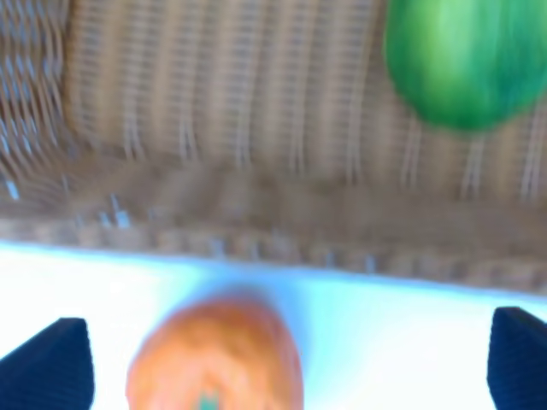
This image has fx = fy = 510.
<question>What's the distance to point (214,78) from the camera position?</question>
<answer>23.4 centimetres from the camera.</answer>
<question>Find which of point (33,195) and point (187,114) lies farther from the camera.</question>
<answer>Point (187,114) is further away.</answer>
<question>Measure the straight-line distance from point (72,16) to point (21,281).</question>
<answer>Somewhere around 12.9 centimetres.</answer>
